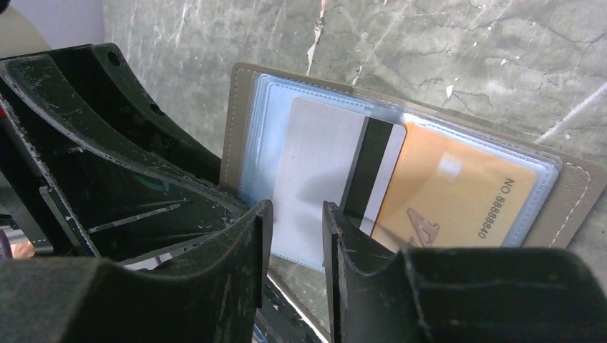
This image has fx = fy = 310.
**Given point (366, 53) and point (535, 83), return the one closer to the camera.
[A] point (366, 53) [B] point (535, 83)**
B

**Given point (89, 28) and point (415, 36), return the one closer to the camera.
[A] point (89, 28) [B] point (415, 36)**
B

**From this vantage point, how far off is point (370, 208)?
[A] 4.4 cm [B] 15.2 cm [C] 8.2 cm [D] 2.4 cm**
B

